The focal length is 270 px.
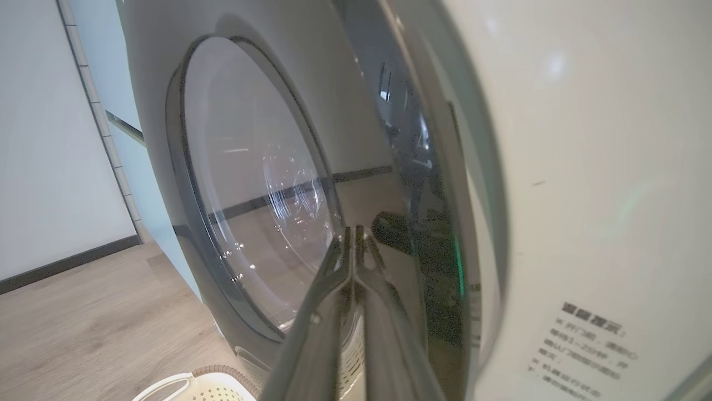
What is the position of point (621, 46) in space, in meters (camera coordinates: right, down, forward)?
(0.071, -0.040, 0.067)

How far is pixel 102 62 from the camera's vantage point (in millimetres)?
565

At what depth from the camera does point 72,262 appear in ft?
2.87

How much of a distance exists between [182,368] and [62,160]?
2.330 ft

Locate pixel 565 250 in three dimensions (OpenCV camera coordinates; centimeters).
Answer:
(7.4, 1.8, 9.3)

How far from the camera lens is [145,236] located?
3.288 ft

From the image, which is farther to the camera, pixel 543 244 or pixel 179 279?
pixel 179 279

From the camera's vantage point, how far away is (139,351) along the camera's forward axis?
0.62 m

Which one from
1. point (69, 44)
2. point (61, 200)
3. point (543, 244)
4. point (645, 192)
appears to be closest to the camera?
point (645, 192)

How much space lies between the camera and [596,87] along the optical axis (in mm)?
74

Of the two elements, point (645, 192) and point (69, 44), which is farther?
point (69, 44)

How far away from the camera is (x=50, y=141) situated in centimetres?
73.2

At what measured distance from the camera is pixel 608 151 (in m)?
0.08

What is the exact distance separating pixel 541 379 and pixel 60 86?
113.4 centimetres

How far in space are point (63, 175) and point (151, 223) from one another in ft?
0.98

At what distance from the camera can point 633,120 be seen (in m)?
0.07

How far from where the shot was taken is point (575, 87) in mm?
77

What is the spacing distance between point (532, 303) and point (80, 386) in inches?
34.03

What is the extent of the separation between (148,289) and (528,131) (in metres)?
1.03

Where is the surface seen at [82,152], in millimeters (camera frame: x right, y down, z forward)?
(-821, -140, 792)

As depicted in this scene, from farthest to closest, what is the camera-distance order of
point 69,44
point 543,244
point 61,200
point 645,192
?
point 61,200, point 69,44, point 543,244, point 645,192

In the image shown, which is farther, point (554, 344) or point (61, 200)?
point (61, 200)

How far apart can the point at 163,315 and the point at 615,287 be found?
0.92 metres
